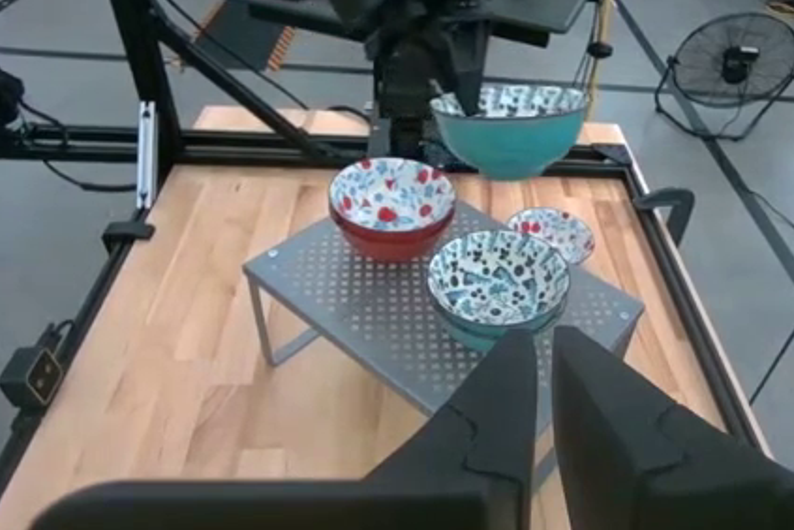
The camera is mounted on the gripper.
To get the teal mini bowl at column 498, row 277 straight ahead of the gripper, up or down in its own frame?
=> Down.
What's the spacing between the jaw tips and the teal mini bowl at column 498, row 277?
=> 15.1 inches.
